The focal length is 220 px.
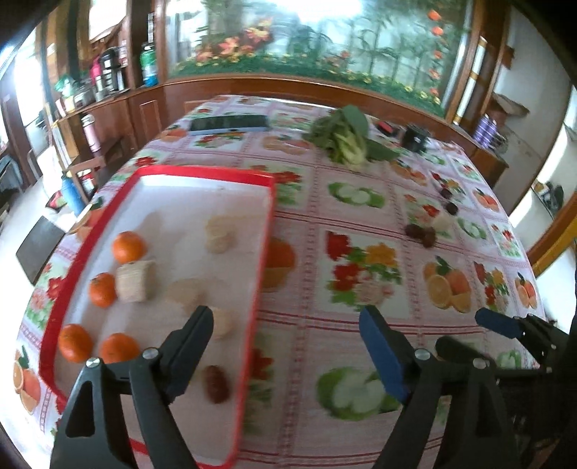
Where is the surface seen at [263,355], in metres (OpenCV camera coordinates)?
(-0.017, 0.085, 0.162)

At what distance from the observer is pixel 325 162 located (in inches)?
13.30

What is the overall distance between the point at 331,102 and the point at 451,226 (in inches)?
41.32

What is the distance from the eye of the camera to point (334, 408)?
13.8cm

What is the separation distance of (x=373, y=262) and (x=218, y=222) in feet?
0.54

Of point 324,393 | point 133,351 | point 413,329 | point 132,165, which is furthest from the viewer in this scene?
point 132,165

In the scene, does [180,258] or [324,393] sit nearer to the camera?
[324,393]

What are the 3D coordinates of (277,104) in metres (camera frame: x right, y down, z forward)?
(-0.022, -0.377, 0.492)

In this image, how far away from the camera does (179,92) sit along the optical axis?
95.2 centimetres

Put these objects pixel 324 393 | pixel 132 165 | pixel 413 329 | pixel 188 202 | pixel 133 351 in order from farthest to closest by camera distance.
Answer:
pixel 132 165 > pixel 188 202 > pixel 413 329 > pixel 324 393 > pixel 133 351

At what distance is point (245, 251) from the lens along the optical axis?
0.712ft

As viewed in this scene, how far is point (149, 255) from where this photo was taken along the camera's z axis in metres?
0.20

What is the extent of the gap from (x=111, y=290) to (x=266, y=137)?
13.89 inches

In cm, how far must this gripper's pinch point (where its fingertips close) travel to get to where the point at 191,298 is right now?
7.9

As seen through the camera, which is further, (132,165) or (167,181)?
(132,165)

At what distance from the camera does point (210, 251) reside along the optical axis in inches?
8.29

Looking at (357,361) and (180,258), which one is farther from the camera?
(180,258)

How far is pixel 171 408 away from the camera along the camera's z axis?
0.12m

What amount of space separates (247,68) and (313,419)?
1.38 m

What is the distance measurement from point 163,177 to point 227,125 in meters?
0.20

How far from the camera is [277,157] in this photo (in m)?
0.33

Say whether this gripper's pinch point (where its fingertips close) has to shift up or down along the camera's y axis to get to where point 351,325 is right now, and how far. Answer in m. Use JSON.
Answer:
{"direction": "down", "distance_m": 0.034}

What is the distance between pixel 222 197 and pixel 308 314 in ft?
0.56

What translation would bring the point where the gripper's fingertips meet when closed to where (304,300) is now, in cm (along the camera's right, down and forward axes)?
(1.8, 1.2, 6.5)

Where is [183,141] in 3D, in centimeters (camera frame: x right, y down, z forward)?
(-19.2, -20.1, 34.9)

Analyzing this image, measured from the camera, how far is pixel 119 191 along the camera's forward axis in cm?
21.8

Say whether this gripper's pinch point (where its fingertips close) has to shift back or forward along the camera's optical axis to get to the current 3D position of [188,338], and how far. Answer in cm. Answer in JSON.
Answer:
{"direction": "back", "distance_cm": 4.9}
